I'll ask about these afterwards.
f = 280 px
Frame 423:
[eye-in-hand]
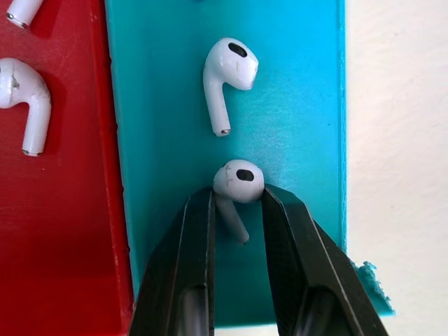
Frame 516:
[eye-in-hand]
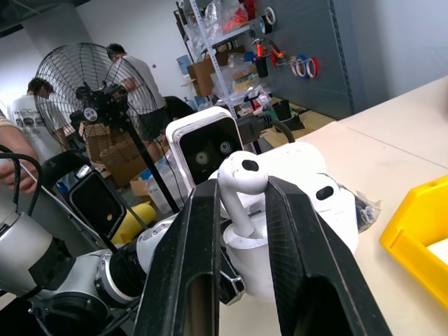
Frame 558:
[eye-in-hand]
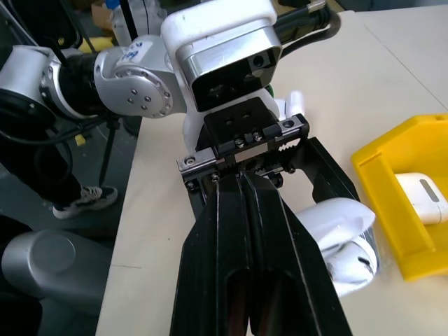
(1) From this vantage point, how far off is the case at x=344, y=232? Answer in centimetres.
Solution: Estimated at 10.2 cm.
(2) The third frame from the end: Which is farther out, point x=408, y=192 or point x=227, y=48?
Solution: Point x=408, y=192, it's more distant.
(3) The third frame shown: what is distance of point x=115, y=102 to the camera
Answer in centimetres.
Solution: Close to 24.2 cm.
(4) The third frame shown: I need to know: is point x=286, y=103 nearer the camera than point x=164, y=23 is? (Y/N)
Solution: N
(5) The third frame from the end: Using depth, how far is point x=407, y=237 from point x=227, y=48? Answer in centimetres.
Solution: roughly 10.5 cm
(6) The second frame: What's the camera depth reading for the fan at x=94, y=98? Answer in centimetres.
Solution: 110.8 cm.
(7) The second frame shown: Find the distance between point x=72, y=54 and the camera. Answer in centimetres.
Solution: Somewhere near 106.1 cm.
